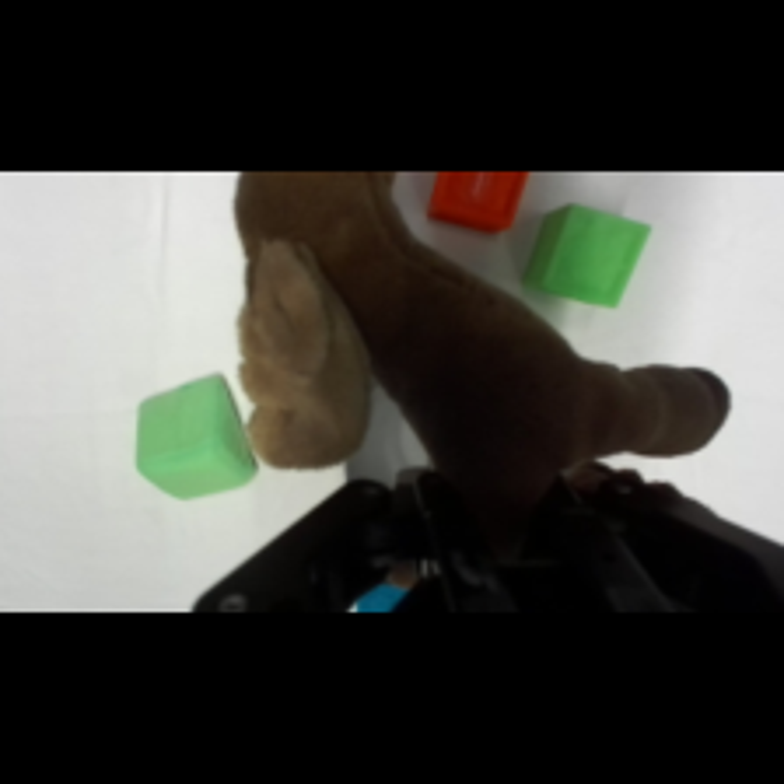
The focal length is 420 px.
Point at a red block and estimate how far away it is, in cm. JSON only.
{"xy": [477, 194], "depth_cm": 27.1}
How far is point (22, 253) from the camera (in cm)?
34.4
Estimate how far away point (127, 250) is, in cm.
34.0
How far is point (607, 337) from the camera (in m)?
0.34
